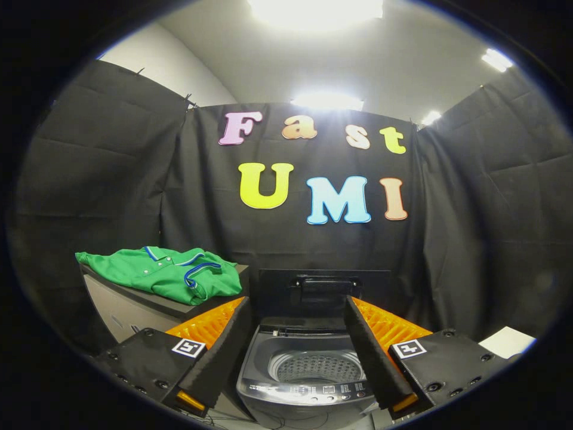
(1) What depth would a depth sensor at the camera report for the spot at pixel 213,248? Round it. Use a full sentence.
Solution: Measured from the camera, the spot at pixel 213,248 is 106 cm away.
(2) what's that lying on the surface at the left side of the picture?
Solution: It's a green collared shirt with blue trim.
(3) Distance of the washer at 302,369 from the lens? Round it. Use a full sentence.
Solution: In this image, the depth of the washer at 302,369 is roughly 39 cm.
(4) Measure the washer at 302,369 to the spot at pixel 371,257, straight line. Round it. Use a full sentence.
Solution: The spot at pixel 371,257 lies at a distance from the washer at 302,369 of about 80 cm.
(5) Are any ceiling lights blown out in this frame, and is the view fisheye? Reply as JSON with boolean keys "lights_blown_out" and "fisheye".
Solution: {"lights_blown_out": true, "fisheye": true}
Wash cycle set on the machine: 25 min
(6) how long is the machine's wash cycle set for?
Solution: 25 min
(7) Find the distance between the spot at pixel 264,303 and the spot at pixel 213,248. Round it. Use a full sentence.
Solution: Taking depth into account, the spot at pixel 264,303 and the spot at pixel 213,248 are 68 cm apart.
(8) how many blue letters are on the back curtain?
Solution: There are two blue letters.
